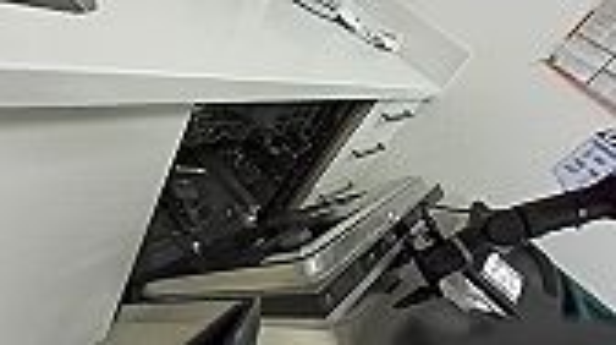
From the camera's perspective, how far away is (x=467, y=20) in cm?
127.2

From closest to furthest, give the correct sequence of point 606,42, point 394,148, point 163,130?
point 163,130
point 606,42
point 394,148

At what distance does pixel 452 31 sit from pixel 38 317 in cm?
153.4

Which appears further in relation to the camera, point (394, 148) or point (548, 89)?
point (394, 148)

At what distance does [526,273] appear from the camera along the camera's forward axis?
1081 millimetres

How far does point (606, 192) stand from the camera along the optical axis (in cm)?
60.3

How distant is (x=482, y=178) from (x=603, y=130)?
1.355 feet

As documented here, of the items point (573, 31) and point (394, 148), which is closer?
point (573, 31)

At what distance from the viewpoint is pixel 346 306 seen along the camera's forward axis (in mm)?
489

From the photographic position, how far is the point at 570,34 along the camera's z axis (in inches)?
45.04

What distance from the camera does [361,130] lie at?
107.1 centimetres

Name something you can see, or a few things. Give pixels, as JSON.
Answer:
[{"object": "dishwasher", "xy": [265, 185]}]

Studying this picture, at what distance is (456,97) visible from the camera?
4.425 feet

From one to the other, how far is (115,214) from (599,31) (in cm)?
150.4

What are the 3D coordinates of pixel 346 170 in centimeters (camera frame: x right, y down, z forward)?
(15.3, -0.8, 132.0)

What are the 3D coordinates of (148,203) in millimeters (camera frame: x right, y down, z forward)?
(-289, 56, 603)

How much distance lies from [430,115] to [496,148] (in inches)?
11.30

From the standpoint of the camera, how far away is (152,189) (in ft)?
1.90
